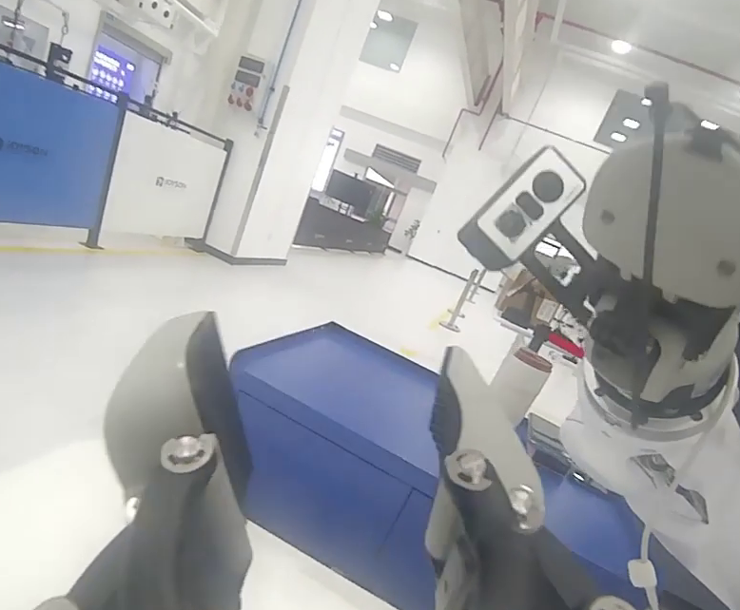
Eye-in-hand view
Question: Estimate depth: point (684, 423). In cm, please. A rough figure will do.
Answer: Approximately 24 cm.

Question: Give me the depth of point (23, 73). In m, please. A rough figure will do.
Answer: Approximately 2.60 m.

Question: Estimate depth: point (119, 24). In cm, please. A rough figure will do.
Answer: Approximately 487 cm.

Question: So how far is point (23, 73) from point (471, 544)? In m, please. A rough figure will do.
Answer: Approximately 3.54 m.

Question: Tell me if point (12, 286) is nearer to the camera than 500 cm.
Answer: Yep.

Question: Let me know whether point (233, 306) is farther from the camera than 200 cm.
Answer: Yep.

